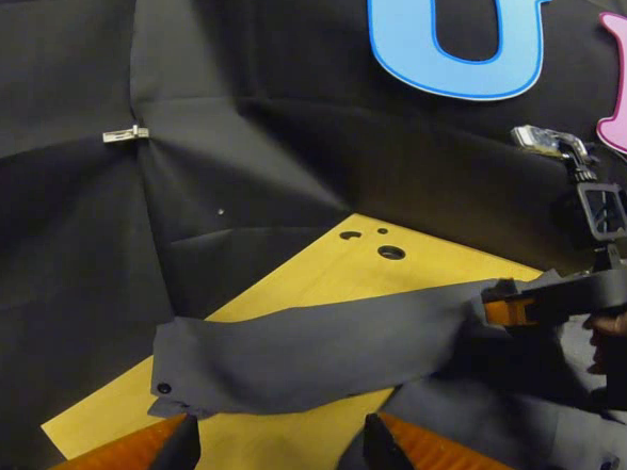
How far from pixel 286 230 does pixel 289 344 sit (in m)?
0.43

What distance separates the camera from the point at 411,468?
0.09 meters

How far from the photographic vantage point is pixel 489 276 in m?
0.58

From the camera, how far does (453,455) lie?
0.10 metres

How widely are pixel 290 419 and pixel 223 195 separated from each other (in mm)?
563

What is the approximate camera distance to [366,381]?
34.0 centimetres

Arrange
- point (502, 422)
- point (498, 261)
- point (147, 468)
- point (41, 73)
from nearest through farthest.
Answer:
1. point (147, 468)
2. point (502, 422)
3. point (41, 73)
4. point (498, 261)

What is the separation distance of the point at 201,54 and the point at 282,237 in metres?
0.51

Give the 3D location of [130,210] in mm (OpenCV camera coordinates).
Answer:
(-371, -65, 627)

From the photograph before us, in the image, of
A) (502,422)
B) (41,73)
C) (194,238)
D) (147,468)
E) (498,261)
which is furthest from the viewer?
(194,238)

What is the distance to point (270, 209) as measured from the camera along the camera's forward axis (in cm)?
76.2

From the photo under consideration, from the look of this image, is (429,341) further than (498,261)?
No

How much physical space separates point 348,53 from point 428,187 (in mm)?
324

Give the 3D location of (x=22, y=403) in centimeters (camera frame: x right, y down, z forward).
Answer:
(-59.9, 37.9, 42.7)

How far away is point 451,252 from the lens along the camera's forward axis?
0.66m

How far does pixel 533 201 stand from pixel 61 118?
86.1cm

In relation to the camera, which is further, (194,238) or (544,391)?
(194,238)

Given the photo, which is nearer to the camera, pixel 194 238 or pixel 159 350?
pixel 159 350

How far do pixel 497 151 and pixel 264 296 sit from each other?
476mm

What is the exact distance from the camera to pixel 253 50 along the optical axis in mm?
600

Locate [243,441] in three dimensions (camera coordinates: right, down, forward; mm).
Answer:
(-61, 214, 255)

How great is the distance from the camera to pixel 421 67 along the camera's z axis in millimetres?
483

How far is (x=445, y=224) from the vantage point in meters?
0.68
